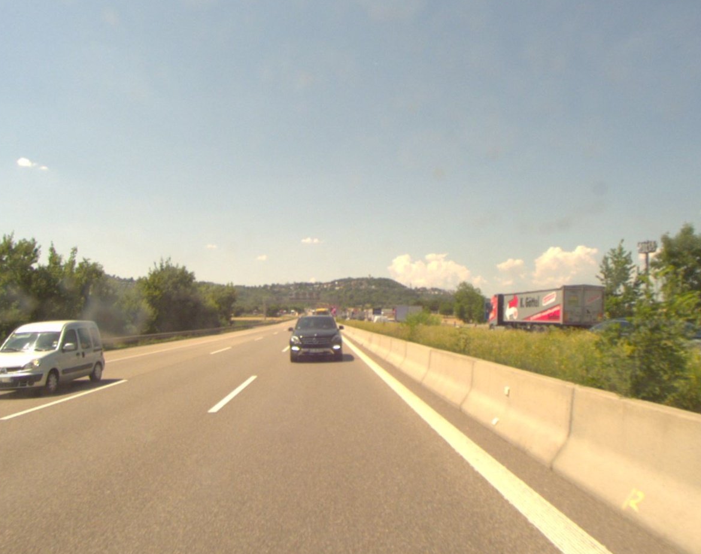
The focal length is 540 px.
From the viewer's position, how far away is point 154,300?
179ft

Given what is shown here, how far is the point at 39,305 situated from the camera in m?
29.8

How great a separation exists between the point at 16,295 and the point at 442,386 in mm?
27098

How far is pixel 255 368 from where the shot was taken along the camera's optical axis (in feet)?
61.3

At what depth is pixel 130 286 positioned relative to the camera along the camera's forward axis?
163 feet

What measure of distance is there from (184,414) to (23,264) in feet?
91.2

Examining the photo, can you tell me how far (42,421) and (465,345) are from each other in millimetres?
8610

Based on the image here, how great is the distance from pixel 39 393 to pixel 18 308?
23.0 meters

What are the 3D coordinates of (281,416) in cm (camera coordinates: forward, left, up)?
(934, 125, -247)

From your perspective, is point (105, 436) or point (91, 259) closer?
point (105, 436)

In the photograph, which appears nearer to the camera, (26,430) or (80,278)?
(26,430)

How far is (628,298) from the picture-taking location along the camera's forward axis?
45997mm

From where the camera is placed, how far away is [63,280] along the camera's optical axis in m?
32.6

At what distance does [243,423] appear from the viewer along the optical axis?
8.77 metres

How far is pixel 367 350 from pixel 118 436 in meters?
18.8

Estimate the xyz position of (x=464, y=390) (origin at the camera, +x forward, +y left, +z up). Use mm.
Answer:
(9054, -1841, -1907)

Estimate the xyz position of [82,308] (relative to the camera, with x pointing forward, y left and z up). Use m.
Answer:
(38.38, 19.65, -2.33)

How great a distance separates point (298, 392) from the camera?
1225cm

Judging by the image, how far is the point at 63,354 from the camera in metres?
12.9

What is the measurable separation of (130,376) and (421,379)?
9.73 meters

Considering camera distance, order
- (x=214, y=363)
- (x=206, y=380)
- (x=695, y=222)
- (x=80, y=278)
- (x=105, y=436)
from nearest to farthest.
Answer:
(x=105, y=436) → (x=206, y=380) → (x=214, y=363) → (x=80, y=278) → (x=695, y=222)

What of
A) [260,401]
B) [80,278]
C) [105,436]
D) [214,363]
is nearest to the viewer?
[105,436]

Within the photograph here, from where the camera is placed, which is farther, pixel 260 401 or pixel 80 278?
pixel 80 278
